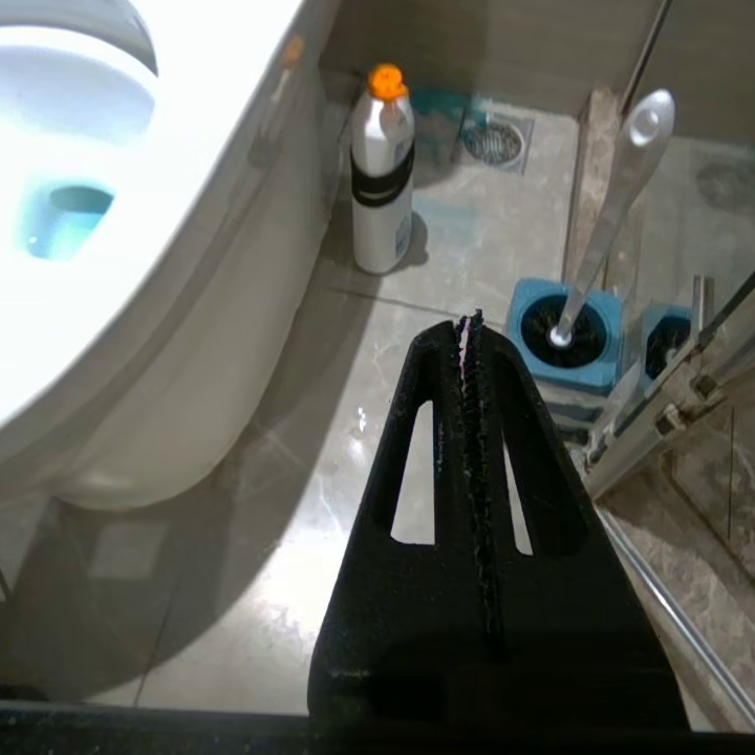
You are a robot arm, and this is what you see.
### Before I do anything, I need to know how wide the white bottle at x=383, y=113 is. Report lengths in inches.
The white bottle at x=383, y=113: about 2.4 inches.

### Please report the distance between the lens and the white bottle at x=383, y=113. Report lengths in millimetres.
That's 621 millimetres.

